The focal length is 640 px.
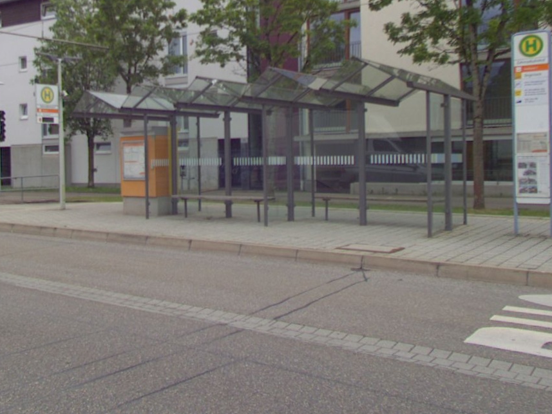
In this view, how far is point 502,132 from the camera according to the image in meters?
23.3

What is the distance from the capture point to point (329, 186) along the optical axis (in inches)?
1200

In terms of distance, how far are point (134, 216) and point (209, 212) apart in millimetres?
1801

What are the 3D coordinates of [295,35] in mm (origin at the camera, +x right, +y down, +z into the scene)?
(670, -6091, 23563)

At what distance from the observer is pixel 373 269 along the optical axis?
8.83 m

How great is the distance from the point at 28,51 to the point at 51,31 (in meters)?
6.16

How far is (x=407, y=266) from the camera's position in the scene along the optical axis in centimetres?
869

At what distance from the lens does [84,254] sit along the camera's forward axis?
33.9ft

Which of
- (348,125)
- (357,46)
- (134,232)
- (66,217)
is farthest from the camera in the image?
(357,46)

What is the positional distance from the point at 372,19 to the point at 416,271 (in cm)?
2003

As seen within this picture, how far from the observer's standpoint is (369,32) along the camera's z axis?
26847 millimetres

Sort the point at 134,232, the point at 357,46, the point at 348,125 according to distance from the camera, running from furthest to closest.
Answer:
1. the point at 357,46
2. the point at 348,125
3. the point at 134,232

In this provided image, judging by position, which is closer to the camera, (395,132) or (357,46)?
(395,132)

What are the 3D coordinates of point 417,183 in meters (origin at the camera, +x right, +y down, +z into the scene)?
(5.10, -0.87, 25.08)

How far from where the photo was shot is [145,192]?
46.8 ft

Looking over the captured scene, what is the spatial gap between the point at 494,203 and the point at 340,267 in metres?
13.3

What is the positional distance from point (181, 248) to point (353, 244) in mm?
2763

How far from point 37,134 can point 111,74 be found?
810cm

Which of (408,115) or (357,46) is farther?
(357,46)

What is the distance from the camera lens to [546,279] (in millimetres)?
7883

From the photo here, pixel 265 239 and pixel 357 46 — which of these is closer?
pixel 265 239

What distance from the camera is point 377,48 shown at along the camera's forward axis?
26703mm

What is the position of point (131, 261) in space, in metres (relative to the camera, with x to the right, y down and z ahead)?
(-2.20, 0.81, 9.60)
